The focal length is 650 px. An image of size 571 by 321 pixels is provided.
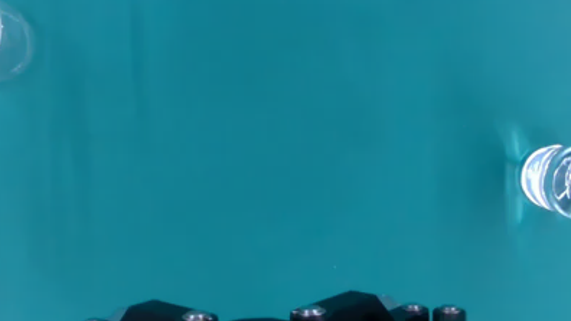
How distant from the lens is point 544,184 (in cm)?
43.3

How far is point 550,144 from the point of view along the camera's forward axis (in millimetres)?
462

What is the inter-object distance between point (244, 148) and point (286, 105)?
42 millimetres

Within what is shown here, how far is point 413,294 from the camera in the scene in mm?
462

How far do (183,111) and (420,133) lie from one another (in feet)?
0.539

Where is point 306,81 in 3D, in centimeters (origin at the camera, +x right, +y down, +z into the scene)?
(1.4, -5.5, 44.8)

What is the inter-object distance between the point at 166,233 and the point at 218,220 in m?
0.037

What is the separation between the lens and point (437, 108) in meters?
0.455

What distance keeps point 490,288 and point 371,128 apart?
0.140 metres

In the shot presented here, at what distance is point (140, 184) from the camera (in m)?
0.445

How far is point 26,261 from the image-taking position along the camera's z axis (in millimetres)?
444

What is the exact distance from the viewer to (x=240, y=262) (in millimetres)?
453

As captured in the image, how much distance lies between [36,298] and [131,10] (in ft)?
0.682

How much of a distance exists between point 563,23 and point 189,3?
0.258m

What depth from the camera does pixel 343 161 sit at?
453 millimetres

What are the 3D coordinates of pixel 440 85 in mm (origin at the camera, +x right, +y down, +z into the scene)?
(107, -52, 454)

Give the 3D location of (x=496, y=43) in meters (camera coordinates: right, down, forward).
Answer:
(0.146, -0.081, 0.454)

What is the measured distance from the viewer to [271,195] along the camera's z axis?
451mm
